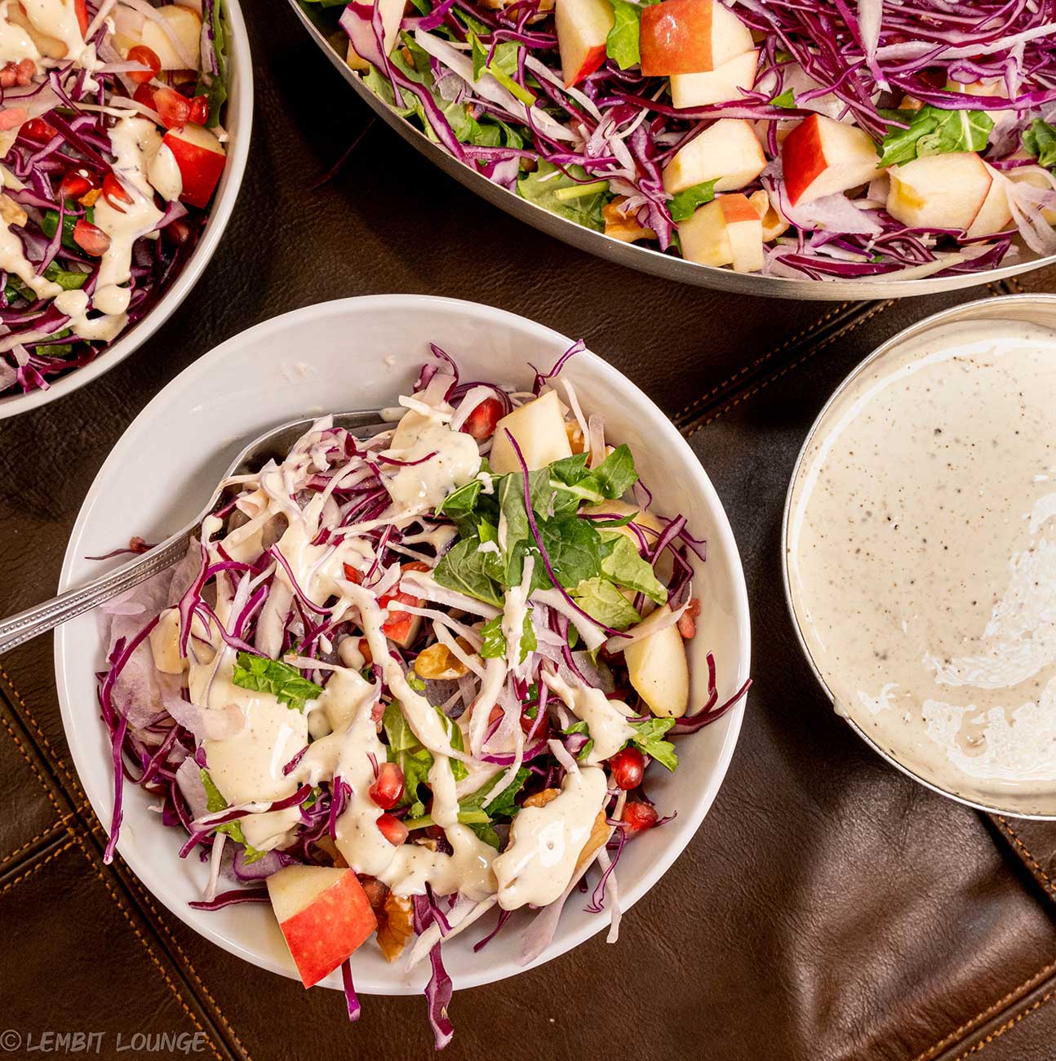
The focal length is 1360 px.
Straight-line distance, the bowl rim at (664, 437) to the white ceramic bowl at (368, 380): 78 millimeters.
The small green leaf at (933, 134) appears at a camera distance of 343 millimeters.
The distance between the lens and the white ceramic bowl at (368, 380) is 350 millimeters.
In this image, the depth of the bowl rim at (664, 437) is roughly 329 millimeters.
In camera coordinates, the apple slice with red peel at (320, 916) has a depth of 317 millimeters.
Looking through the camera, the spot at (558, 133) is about 349 millimeters away.
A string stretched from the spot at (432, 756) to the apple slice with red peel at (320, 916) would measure 45 millimeters.
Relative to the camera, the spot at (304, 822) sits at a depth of 323 millimeters.
